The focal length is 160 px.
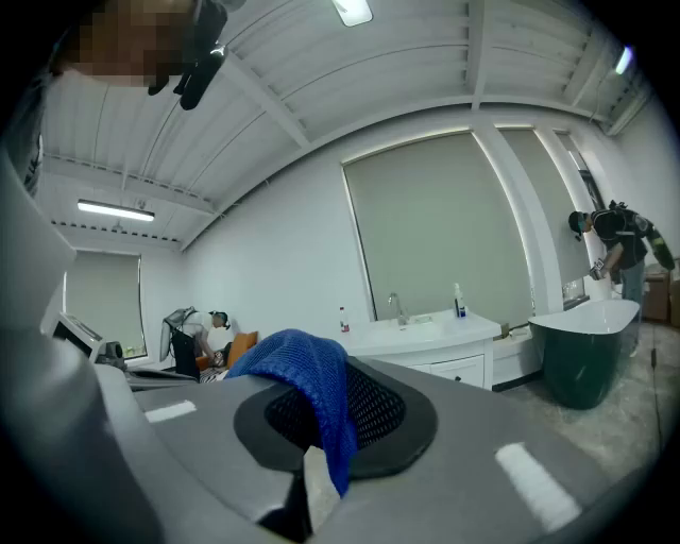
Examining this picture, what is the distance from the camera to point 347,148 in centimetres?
146.6

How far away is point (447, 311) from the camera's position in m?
1.04

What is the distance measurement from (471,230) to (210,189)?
322.1 cm

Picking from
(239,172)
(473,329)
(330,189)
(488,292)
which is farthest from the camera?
(239,172)

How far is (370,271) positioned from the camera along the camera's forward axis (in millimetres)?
1491

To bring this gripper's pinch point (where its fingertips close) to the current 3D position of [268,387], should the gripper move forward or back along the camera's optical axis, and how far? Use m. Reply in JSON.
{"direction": "back", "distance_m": 0.044}

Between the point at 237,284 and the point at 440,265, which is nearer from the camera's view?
the point at 440,265

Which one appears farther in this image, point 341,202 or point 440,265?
point 341,202

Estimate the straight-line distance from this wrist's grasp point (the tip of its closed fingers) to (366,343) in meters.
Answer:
0.84

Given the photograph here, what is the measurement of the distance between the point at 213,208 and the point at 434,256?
10.181 feet

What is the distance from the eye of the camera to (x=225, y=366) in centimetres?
172.1

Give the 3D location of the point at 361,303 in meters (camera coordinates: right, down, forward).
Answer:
(0.188, 0.237, 1.349)

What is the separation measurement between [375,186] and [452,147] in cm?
95.2

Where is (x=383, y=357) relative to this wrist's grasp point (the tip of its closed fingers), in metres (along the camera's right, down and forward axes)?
(0.242, 0.391, 0.693)

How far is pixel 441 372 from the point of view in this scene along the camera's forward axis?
679mm

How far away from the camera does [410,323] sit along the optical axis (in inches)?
43.46

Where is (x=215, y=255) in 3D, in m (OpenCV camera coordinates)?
(-2.089, -0.339, 2.290)

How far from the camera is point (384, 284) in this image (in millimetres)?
1439

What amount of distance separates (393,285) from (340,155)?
57.60 inches

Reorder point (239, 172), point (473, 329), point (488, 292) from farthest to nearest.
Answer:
1. point (239, 172)
2. point (488, 292)
3. point (473, 329)

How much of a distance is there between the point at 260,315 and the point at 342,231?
137.1 centimetres

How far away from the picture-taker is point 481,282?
1.11 metres

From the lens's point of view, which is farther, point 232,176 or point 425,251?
point 232,176

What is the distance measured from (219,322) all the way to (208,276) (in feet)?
2.95

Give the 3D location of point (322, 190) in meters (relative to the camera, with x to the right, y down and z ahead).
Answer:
(-0.179, -0.885, 1.550)

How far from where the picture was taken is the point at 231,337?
2.05 metres

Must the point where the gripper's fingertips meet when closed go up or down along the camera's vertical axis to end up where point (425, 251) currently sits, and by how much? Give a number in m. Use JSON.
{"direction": "up", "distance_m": 0.268}
